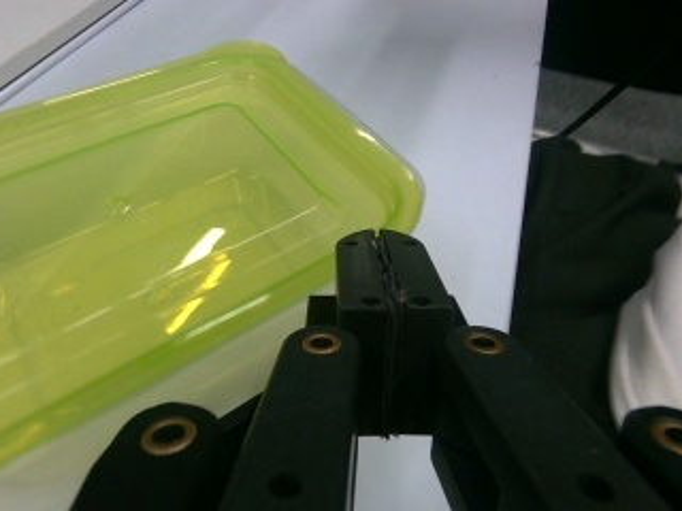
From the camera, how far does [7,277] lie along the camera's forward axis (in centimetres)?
16.0

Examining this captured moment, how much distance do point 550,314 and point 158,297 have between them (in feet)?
0.59

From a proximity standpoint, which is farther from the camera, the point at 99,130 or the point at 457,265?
the point at 99,130

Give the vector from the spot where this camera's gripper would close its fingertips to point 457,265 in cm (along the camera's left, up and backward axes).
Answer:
(-3.7, 0.3, -6.8)

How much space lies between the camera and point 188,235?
0.18 meters

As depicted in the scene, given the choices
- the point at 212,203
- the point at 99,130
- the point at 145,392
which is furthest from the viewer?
the point at 99,130

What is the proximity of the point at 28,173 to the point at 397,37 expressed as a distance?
21.8 centimetres

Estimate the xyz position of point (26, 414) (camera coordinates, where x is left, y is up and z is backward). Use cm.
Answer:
(9.3, -4.7, -13.3)

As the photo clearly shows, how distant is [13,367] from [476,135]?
21.3 centimetres

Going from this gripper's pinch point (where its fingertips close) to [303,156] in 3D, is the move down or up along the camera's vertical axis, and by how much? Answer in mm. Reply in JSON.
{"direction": "up", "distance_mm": 52}

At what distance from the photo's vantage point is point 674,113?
4.216ft

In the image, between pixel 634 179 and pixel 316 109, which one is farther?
pixel 634 179

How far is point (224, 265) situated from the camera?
0.570 ft

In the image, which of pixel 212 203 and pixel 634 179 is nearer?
pixel 212 203

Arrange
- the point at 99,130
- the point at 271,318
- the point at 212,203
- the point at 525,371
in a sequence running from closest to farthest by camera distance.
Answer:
the point at 525,371
the point at 271,318
the point at 212,203
the point at 99,130

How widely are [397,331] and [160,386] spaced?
0.301 feet

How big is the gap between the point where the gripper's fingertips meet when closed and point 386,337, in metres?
0.04

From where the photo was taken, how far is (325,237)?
0.18 metres

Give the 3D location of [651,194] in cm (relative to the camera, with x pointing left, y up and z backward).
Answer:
(-17.1, 3.3, -25.6)

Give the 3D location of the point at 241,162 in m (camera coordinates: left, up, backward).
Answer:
(0.045, 0.042, -0.208)

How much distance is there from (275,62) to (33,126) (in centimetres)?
12.3

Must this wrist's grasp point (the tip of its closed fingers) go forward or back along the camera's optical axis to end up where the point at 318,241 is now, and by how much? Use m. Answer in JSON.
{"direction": "forward", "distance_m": 0.068}

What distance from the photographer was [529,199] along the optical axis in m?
0.26

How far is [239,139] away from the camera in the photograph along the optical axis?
218 millimetres

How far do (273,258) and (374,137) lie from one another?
0.08 m

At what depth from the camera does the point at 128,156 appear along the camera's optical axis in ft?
0.67

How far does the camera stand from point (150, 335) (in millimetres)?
153
